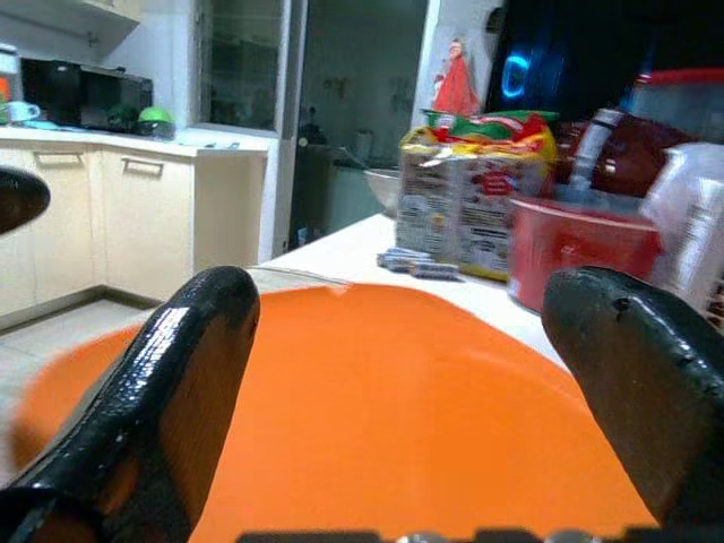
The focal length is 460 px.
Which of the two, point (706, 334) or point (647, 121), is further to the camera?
point (647, 121)

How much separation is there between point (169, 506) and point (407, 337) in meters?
0.189

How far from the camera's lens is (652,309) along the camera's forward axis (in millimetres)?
71

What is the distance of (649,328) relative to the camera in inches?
2.72

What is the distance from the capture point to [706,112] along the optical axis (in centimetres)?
41.6

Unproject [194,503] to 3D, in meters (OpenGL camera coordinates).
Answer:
(-0.026, -0.036, -0.070)

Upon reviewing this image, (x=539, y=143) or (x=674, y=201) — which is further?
(x=539, y=143)

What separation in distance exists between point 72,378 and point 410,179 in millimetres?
354

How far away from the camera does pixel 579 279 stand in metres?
0.089

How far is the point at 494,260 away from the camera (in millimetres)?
427

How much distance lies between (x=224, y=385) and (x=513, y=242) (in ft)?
1.114

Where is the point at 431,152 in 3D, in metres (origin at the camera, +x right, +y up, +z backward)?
(0.068, 0.114, -0.449)

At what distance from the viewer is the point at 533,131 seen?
1.437ft

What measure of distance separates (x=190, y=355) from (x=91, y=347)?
0.529 feet

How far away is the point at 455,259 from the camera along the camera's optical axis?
44.7cm

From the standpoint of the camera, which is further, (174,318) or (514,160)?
(514,160)

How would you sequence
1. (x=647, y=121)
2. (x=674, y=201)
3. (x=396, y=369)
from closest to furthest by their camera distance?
(x=396, y=369) → (x=674, y=201) → (x=647, y=121)

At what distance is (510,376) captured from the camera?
21.3cm

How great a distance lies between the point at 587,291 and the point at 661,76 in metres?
0.471

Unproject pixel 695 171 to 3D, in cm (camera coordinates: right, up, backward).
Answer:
(21.1, 6.2, -28.9)

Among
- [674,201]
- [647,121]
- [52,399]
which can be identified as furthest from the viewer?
[647,121]

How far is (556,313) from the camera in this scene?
3.92 inches

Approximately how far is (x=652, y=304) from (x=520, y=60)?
56.0 centimetres
